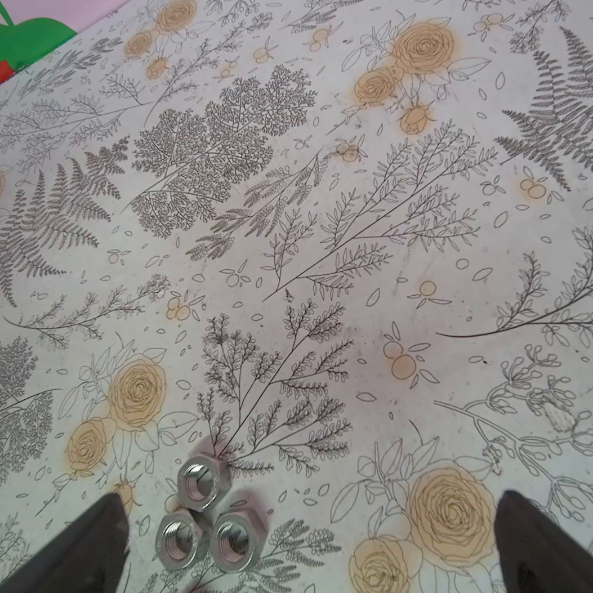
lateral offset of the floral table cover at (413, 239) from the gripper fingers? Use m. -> Probably 0.06 metres right.
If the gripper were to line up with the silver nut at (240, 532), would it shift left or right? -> Left!
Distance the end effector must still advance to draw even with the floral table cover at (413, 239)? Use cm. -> Something like 15 centimetres.
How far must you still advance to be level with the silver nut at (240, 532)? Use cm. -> 6 centimetres.
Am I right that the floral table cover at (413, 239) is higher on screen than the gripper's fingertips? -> Yes.
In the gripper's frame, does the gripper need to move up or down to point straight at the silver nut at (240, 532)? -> Shift down.
